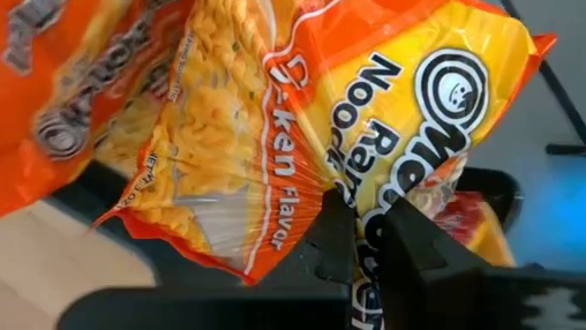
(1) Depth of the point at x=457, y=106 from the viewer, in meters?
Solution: about 0.096 m
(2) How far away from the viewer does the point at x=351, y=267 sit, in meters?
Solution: about 0.065 m
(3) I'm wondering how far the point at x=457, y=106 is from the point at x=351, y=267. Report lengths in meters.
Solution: about 0.057 m
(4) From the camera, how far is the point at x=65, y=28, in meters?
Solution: about 0.112 m
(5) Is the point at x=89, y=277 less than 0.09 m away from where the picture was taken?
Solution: no
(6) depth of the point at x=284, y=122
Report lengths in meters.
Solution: about 0.111 m
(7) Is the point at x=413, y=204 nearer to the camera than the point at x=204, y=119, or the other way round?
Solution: the point at x=413, y=204
